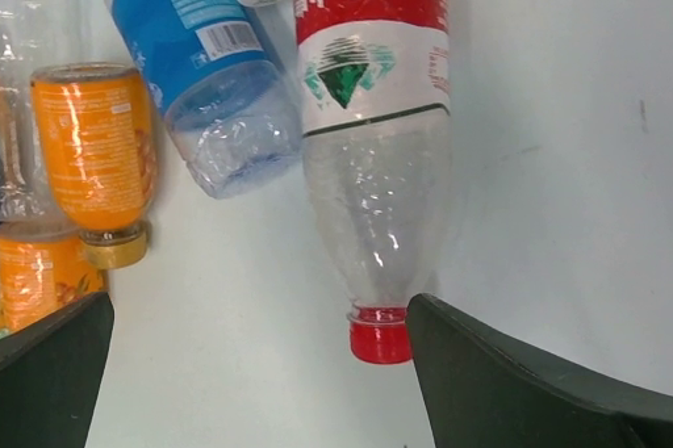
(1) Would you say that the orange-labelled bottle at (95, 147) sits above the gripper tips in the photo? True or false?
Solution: True
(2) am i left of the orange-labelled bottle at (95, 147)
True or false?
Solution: False
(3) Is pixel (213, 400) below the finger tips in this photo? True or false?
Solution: True
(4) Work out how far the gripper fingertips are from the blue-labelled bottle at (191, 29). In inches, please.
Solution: Around 5.5 in
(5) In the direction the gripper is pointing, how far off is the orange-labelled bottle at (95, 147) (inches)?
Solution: Around 5.0 in
